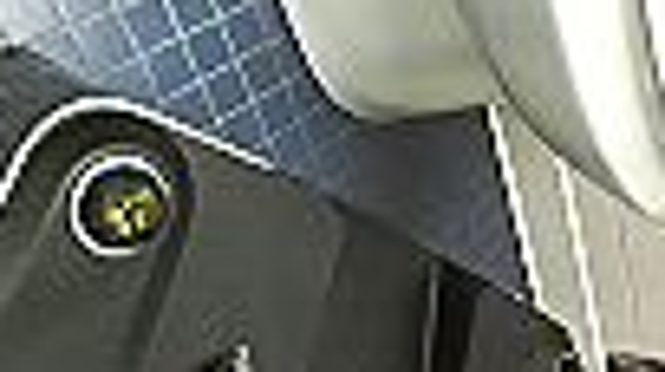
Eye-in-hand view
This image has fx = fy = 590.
How far into the scene is pixel [61, 290], counting from the camera? Looks like 12 inches.
Who's closer to the camera, pixel [381, 68] or pixel [22, 166]? Closer: pixel [22, 166]
From where this photo was taken, how far away is pixel [296, 94]? About 29 inches.
